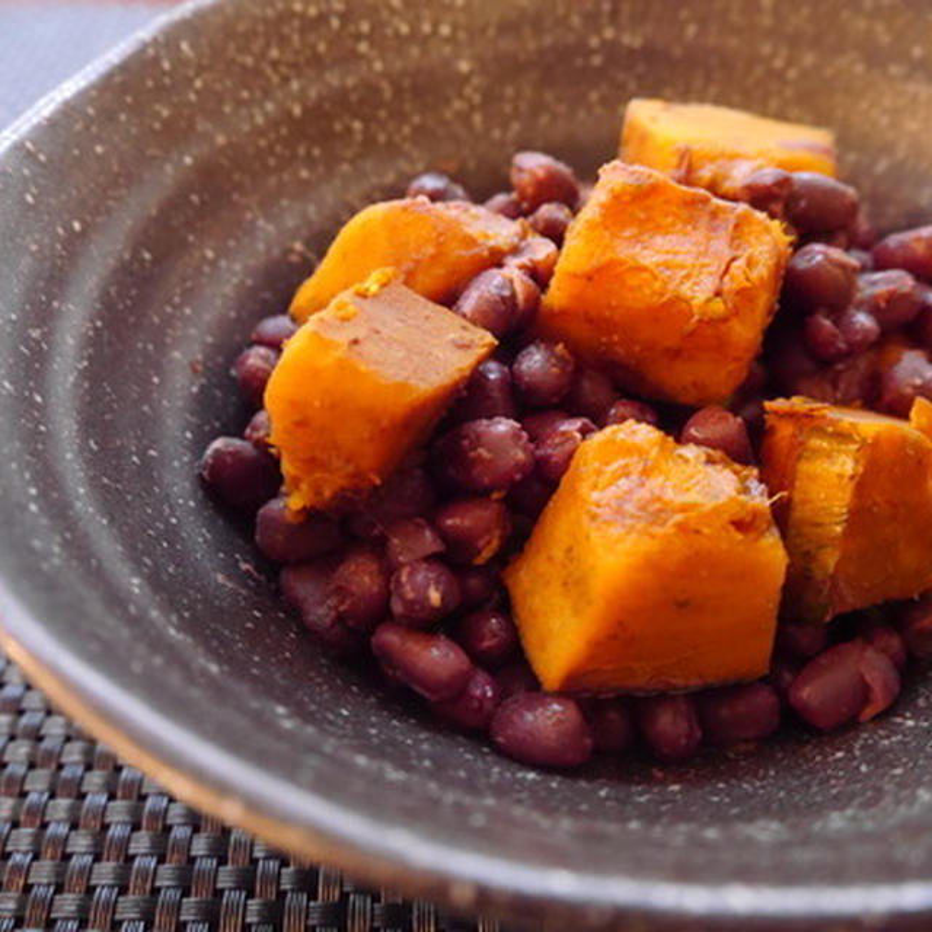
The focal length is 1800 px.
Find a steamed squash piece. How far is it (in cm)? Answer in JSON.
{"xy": [650, 570], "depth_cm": 16.2}
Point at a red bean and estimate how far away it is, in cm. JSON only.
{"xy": [843, 685], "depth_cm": 17.4}
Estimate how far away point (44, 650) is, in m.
0.143
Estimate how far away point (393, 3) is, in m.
0.222
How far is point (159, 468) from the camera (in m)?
0.182
